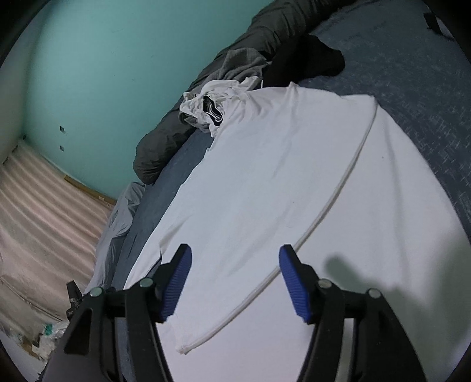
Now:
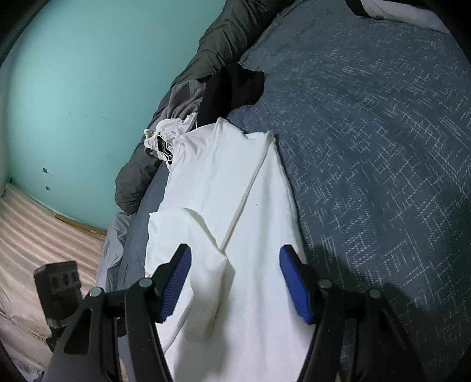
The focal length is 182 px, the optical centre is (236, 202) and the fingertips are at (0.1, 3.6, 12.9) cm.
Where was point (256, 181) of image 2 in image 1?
[367, 141]
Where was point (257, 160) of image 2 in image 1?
[366, 120]
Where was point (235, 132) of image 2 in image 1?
[323, 94]
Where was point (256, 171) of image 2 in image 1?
[367, 131]
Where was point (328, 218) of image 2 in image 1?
[457, 175]
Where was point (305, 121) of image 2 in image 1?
[409, 96]
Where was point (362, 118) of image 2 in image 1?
[461, 105]
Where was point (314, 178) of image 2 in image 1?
[434, 142]
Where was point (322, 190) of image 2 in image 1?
[446, 152]
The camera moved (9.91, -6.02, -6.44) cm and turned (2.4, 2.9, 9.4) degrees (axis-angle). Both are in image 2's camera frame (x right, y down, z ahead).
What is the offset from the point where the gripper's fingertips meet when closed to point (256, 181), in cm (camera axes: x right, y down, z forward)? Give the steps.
In image 1: (367, 141)
Lens distortion: too large to triangulate
Depth by eye ≈ 22.1 cm
Right of the camera = (x − centre x) × depth / focal length = (256 − 236) × 22.1 / 182 = 2.4 cm
Down from the camera = (y − centre y) × depth / focal length = (181 − 202) × 22.1 / 182 = -2.6 cm
From the fingertips = (right, down, depth) − fingertips = (2.4, -2.6, 22.1) − (0.1, 3.6, 12.9) = (2.3, -6.2, 9.2) cm
Between the fingers? no
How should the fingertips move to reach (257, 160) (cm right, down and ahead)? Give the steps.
In image 1: (366, 120)
Lens distortion: too large to triangulate
Depth by eye ≈ 23.2 cm
Right of the camera = (x − centre x) × depth / focal length = (257 − 236) × 23.2 / 182 = 2.7 cm
Down from the camera = (y − centre y) × depth / focal length = (160 − 202) × 23.2 / 182 = -5.4 cm
From the fingertips = (right, down, depth) − fingertips = (2.7, -5.4, 23.2) − (0.1, 3.6, 12.9) = (2.6, -9.0, 10.3) cm
Between the fingers? no
